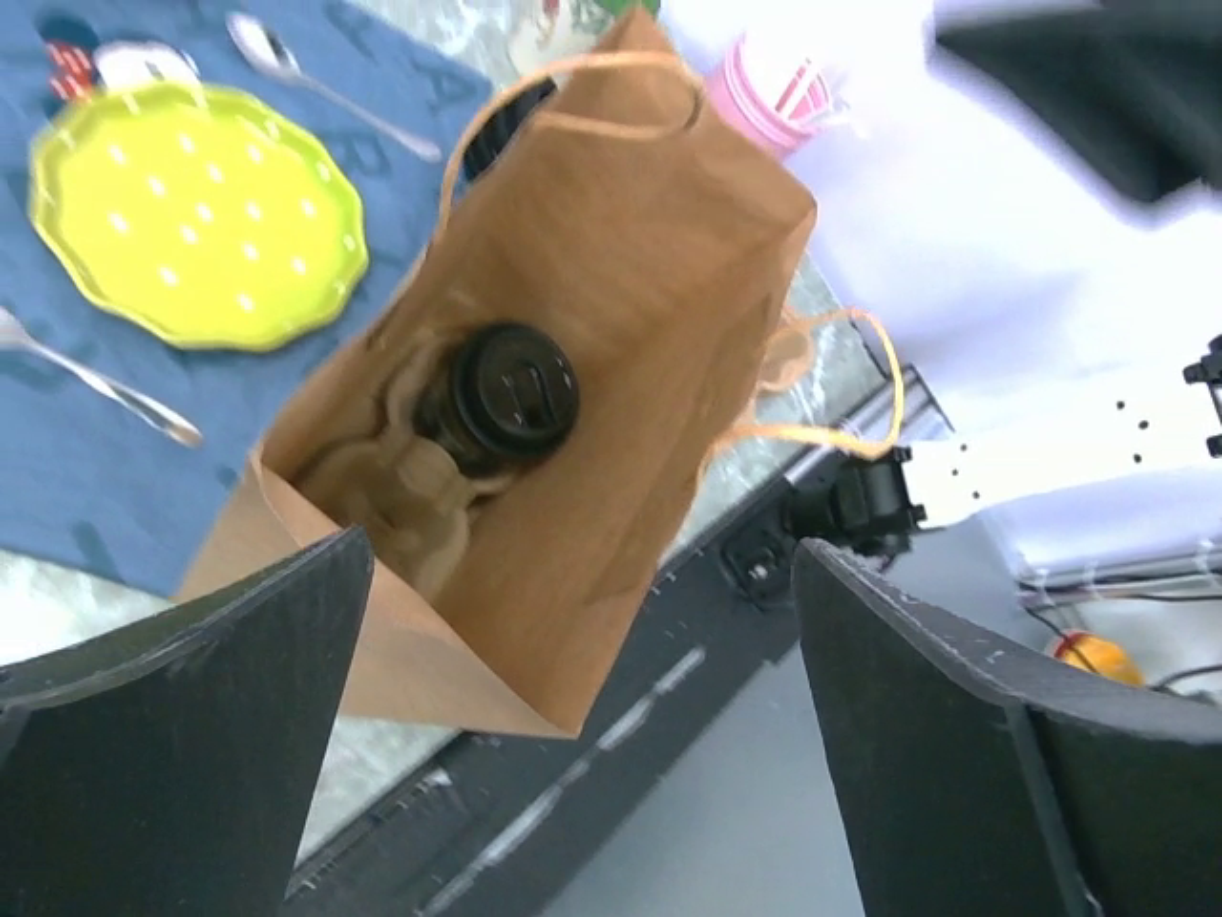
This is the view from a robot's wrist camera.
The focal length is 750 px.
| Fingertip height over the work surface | 38 cm |
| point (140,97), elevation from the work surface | 2 cm |
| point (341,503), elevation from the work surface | 3 cm |
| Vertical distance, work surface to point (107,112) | 2 cm |
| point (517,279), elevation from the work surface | 12 cm |
